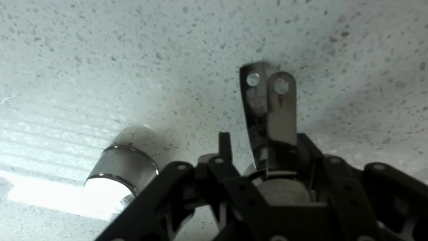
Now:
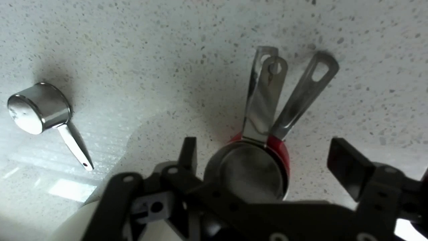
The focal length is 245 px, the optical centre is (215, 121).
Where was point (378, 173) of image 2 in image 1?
on the gripper
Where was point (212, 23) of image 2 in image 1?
[407, 131]
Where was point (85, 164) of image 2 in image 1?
hidden
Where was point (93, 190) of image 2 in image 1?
hidden
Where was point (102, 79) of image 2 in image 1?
hidden
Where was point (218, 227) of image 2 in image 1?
on the gripper
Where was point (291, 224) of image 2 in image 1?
on the gripper
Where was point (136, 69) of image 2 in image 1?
hidden
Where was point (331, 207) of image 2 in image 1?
on the gripper
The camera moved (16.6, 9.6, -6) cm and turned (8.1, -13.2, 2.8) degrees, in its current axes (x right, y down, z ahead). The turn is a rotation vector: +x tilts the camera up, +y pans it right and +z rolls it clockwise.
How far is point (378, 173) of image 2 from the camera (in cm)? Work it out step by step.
Match in image 1: it moves with the camera, so can't triangulate
Depth ≈ 11.5 cm
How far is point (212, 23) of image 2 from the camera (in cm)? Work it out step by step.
Match in image 1: (407, 131)
Lens distortion: small
Corrected for the turn = (407, 131) rotated by (-8.1, 13.2, -2.8) degrees = (526, 160)
Parallax in x = 526 − 212 = 314 px
Pixels from centre = 526 − 215 = 311 px
Depth = (focal length × move right − pixels from centre × move ahead) / parallax = (245 × 16.6 − 311 × (-6)) / 314 = (4067 − (-1866)) / 314 = 5933 / 314 = 18.9 cm
